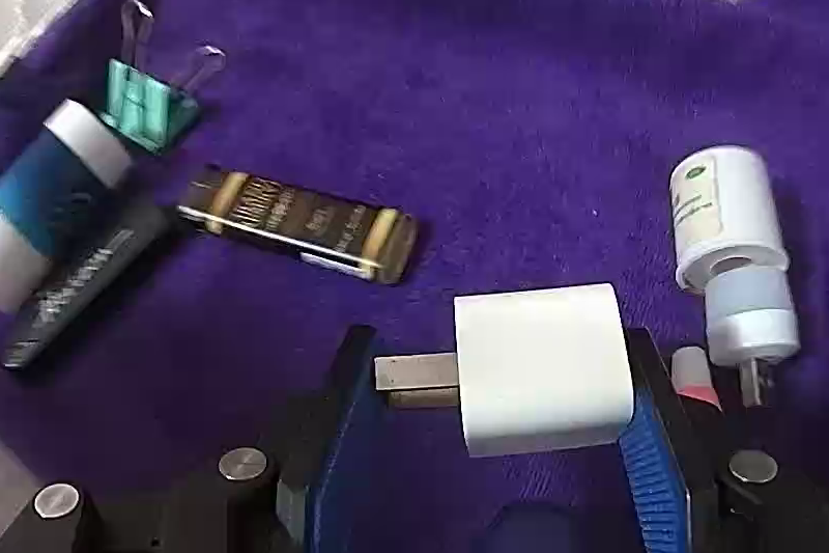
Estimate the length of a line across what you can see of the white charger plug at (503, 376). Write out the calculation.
Physical size ≈ 2.8 cm
Edge pixels: (497, 294), (510, 454)
Size in the image = √((510 − 497)² + (454 − 294)²) = 161 px
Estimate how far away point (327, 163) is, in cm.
20.8
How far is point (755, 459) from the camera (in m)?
0.076
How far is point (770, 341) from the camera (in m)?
0.140
